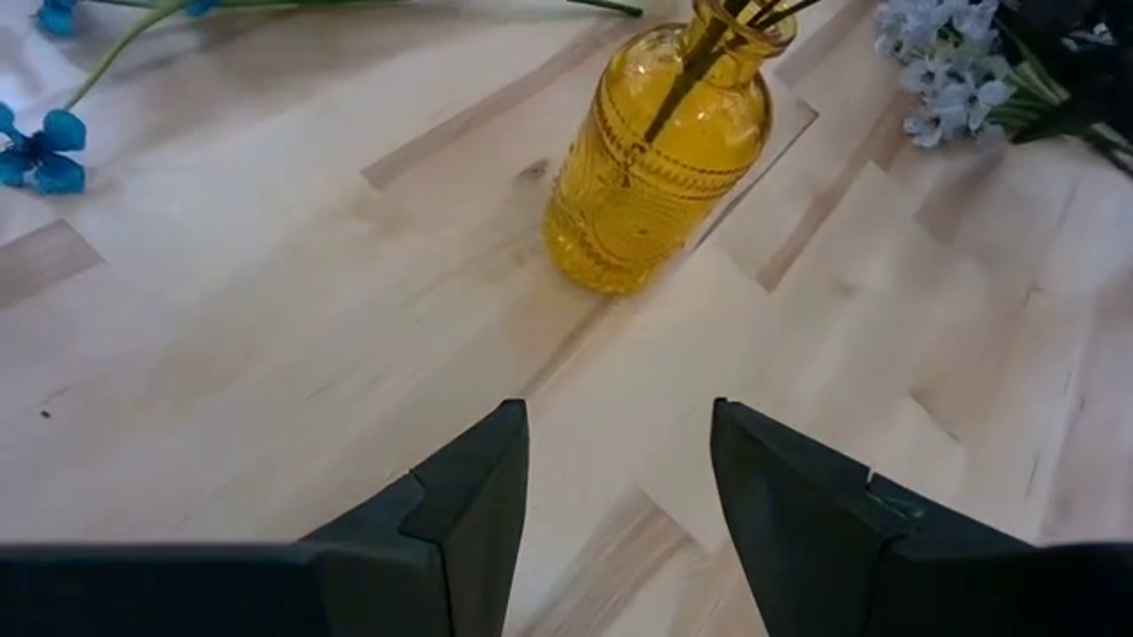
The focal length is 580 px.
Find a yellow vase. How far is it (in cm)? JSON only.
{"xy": [655, 149], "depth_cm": 19.4}
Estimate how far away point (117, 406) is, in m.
0.188
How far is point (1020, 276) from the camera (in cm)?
37.0
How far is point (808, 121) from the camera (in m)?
0.372
